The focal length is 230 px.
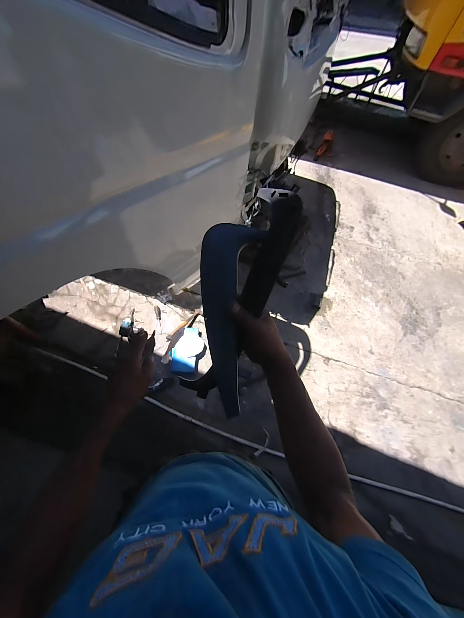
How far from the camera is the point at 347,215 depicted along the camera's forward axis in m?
2.274

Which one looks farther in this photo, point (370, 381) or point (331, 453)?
point (370, 381)

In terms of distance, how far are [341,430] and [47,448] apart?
1.707m

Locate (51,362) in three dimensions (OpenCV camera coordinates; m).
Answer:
(-1.085, 0.323, 1.354)

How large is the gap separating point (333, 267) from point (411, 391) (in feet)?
3.464

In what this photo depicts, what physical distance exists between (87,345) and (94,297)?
1.142 feet

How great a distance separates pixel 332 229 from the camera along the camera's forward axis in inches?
84.48

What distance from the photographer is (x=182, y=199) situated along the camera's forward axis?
1420 millimetres

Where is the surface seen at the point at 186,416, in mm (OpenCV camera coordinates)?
(-264, 623, 1308)

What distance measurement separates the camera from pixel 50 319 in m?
1.519

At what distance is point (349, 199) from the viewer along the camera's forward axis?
236.8cm

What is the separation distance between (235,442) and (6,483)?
3.913 ft

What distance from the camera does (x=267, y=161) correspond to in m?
0.948

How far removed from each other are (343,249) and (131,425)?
7.056 ft

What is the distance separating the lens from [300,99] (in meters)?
0.897

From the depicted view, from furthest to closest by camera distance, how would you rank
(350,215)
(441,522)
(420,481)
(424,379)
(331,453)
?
(350,215) > (424,379) > (420,481) > (441,522) > (331,453)

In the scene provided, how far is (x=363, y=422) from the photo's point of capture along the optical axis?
4.348 ft

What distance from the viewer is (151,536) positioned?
0.234m

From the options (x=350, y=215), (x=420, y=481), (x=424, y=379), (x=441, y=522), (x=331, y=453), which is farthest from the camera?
(x=350, y=215)

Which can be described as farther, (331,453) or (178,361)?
(178,361)

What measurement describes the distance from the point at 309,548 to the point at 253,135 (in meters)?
1.066

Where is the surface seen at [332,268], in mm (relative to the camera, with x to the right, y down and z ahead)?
(863, -351, 1941)

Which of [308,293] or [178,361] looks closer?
[178,361]
